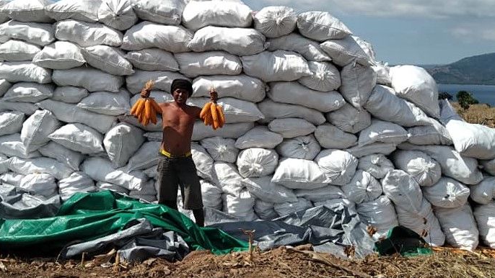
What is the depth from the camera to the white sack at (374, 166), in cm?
438.3
